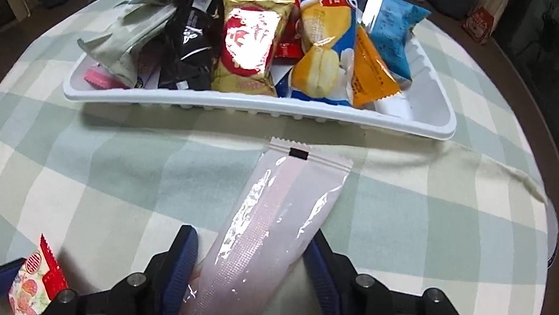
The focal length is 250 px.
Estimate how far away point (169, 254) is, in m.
0.093
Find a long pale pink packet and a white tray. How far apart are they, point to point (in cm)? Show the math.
Long pale pink packet: pixel (292, 189), depth ~ 11.0 cm
White tray: pixel (420, 109), depth ~ 14.6 cm
Offset in the image plane ~ 11.6 cm
Depth offset = 14.6 - 11.0 = 3.6 cm
Straight-line distance = sqrt(offset in the image plane**2 + depth offset**2) = sqrt(11.6**2 + 3.6**2) = 12.1 cm
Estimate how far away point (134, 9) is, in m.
0.137
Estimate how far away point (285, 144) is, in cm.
12.7
